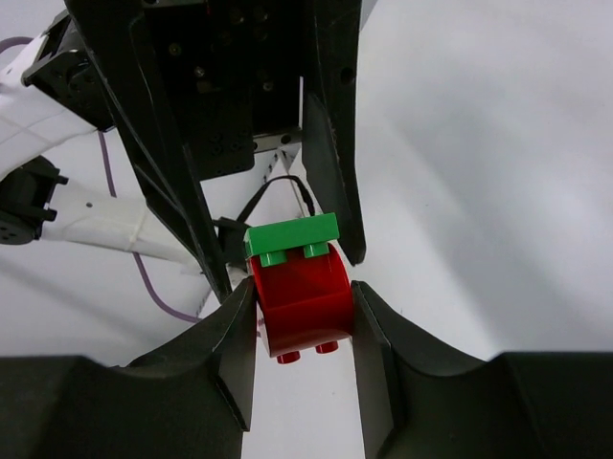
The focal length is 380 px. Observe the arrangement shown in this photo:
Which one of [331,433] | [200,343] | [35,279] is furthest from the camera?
[35,279]

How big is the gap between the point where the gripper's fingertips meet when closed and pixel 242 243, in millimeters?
384

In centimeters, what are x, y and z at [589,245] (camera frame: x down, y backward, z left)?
(0.8, -26.4, -19.6)

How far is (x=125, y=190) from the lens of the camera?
82.2 centimetres

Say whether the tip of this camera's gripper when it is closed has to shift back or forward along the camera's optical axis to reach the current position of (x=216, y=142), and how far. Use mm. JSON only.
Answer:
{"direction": "forward", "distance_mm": 40}

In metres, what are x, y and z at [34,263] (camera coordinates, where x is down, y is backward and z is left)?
(0.073, -0.928, 0.696)

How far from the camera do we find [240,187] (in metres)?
0.914

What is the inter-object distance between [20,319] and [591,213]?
1258mm

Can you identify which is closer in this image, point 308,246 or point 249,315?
point 249,315

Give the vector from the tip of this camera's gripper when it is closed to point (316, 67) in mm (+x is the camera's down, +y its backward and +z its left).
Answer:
(-90, -5, -4)

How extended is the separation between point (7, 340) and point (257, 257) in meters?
1.253

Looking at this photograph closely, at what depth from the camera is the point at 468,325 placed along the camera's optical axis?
33.4cm

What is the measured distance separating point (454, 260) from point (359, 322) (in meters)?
0.276

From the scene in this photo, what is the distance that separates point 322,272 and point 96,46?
107 mm

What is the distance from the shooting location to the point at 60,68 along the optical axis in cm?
23.1

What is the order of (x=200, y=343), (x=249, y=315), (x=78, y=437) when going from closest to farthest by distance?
(x=78, y=437), (x=200, y=343), (x=249, y=315)

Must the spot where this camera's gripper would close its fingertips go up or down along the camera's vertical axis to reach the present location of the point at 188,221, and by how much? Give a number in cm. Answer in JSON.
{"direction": "up", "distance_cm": 2.7}

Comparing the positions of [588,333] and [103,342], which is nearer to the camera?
[588,333]

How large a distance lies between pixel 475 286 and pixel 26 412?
1.154 ft

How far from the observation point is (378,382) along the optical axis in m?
0.085

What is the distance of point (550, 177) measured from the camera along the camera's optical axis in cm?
29.9

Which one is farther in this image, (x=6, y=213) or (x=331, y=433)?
(x=331, y=433)

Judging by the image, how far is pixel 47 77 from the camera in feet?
0.772

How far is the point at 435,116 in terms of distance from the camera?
0.430 m

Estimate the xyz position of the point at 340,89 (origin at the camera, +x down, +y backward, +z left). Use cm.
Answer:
(-6.1, -15.7, -1.1)

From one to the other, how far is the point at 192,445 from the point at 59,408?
0.119 ft

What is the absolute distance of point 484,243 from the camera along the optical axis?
33.9 cm
